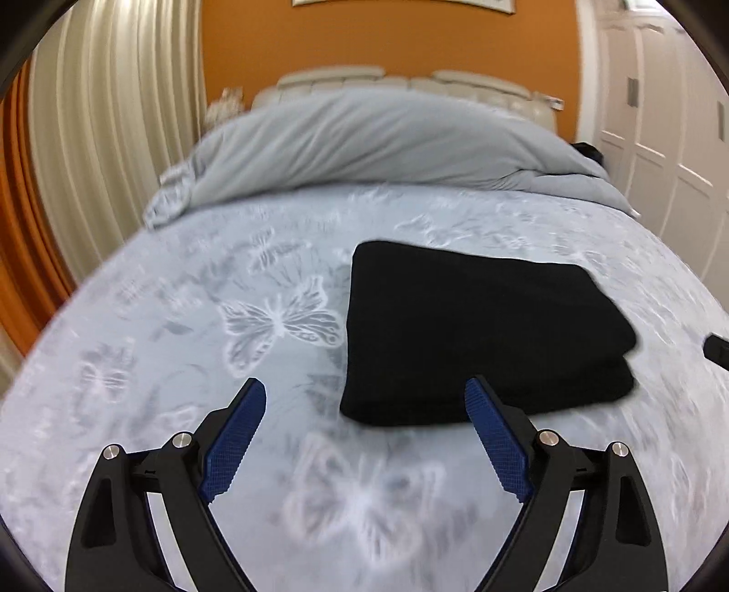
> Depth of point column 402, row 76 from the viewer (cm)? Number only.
124.6
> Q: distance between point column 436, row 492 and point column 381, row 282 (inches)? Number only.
7.6
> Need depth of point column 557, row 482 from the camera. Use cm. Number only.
5.0
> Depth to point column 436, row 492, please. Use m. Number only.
0.167
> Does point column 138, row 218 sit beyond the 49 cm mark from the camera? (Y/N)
Y
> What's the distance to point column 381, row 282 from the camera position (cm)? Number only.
27.2
